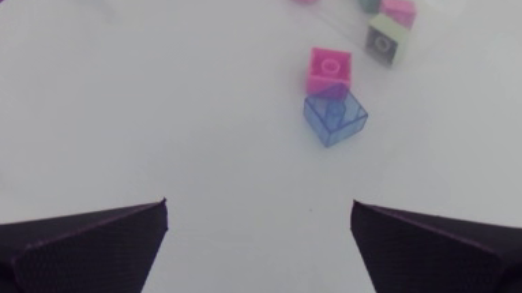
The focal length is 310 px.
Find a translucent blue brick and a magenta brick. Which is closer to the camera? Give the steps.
Translucent blue brick: at (337, 116), depth ≈ 19.7 cm
Magenta brick: at (327, 75), depth ≈ 22.1 cm
Depths: 19.7 < 22.1
Closer to the camera: translucent blue brick
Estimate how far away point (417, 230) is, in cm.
6.5
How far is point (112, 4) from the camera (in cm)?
32.4
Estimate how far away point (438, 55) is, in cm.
25.5
